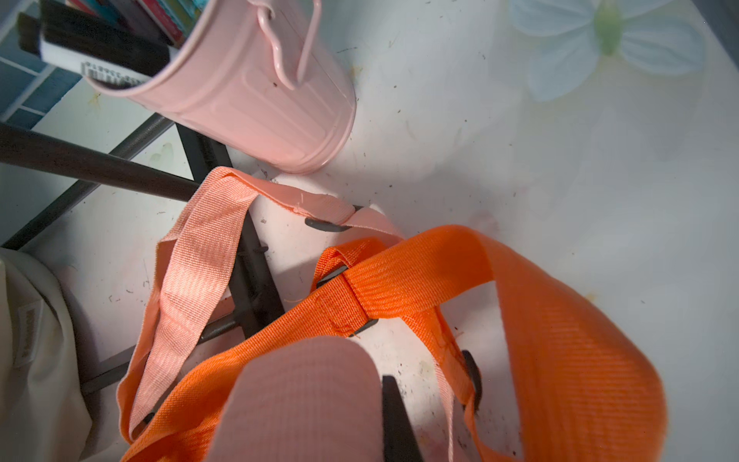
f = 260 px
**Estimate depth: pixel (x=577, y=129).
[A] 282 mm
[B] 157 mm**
[B]

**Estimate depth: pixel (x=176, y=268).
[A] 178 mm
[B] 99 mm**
[A]

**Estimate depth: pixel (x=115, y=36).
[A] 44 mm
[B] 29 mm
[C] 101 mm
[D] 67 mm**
[C]

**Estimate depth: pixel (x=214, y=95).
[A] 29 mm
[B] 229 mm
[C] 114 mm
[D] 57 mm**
[C]

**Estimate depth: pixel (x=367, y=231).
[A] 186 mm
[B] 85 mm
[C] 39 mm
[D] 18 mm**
[A]

